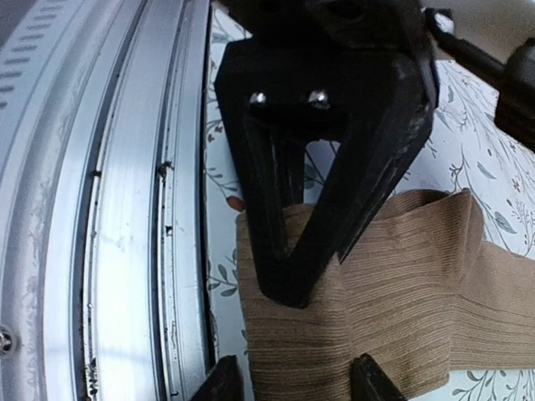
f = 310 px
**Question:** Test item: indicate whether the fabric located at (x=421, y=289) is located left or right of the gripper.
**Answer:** Right.

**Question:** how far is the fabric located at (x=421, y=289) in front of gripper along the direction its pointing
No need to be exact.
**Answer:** It's 4 centimetres.

